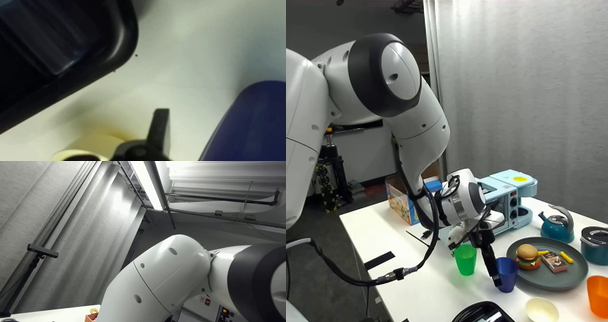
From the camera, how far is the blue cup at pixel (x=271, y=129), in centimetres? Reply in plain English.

The blue cup at pixel (x=271, y=129) sits 14.8 cm from the camera.

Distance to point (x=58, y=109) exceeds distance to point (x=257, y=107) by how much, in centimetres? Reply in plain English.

The depth of point (x=58, y=109) exceeds that of point (x=257, y=107) by 11.4 cm.

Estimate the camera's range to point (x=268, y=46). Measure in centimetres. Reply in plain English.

The distance from the camera to point (x=268, y=46) is 17.9 cm.

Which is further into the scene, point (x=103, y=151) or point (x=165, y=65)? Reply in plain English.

Checking point (x=103, y=151) against point (x=165, y=65), the farther from the camera turns out to be point (x=103, y=151).

